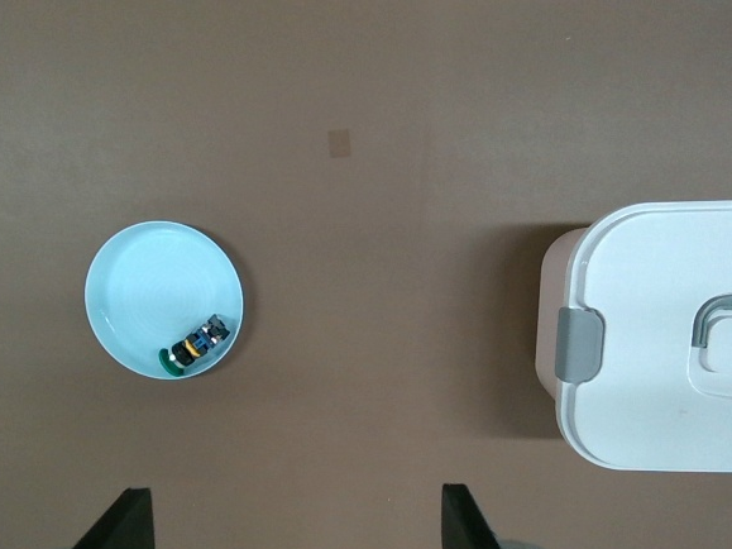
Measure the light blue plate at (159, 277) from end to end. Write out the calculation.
True span: about 18.5 cm
Opposite edges: (85, 300), (242, 300)
Span in the image = 242 - 85 = 157 px
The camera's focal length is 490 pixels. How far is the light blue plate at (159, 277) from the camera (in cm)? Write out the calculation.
Distance = focal length * true span / span in the image = 490 * 18.5 / 157 = 57.7 cm
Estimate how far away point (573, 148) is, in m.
0.536
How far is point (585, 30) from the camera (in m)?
0.516
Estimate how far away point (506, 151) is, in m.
0.539
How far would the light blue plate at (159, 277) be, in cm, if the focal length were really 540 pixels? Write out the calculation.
Distance = focal length * true span / span in the image = 540 * 18.5 / 157 = 63.6 cm
